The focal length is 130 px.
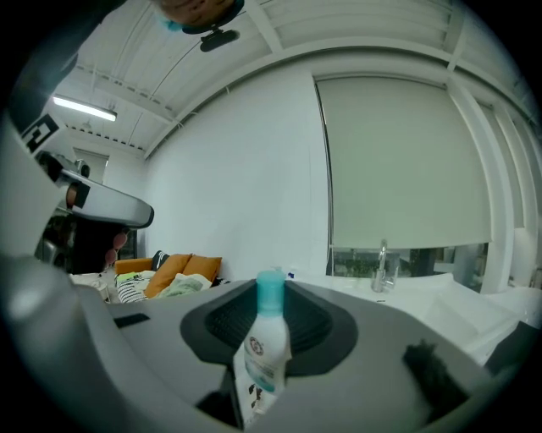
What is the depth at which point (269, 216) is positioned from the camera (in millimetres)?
779

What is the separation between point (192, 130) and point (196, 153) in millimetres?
536

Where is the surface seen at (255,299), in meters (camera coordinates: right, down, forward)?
(-0.016, 0.072, 0.099)

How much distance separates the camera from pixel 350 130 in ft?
2.46

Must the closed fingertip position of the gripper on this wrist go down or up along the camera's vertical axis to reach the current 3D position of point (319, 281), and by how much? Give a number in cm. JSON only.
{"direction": "down", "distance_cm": 27.9}

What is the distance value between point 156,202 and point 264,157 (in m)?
2.10

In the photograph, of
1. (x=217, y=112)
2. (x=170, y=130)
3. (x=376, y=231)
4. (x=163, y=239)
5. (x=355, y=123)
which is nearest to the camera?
(x=376, y=231)

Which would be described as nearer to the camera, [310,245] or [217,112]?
[310,245]

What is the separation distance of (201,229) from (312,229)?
940 mm

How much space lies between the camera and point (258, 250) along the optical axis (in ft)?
2.60

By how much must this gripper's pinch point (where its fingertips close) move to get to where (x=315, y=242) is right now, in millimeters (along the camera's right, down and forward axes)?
(230, 82, 547)

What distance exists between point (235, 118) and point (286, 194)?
3.171ft

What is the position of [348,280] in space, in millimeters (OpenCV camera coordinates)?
(383, 325, 559)

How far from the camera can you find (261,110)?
0.90 m

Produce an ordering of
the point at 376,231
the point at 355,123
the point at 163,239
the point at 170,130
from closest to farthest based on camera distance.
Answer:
1. the point at 376,231
2. the point at 355,123
3. the point at 163,239
4. the point at 170,130

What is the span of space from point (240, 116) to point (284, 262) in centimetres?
130.2

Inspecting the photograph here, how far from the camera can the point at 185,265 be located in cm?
92.3

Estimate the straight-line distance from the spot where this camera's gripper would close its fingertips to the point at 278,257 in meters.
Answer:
0.66

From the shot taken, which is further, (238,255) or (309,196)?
(238,255)

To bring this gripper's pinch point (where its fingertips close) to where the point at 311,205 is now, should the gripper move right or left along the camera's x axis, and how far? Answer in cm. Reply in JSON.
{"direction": "right", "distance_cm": 21.3}

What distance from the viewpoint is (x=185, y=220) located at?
3.939ft

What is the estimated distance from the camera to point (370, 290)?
0.47 m

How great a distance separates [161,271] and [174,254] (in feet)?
0.67

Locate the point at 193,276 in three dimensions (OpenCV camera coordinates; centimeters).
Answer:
(-54.5, 40.3, 74.0)

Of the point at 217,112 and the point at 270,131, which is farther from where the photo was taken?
the point at 217,112

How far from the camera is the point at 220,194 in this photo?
3.215 ft

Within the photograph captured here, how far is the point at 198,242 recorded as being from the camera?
1068mm
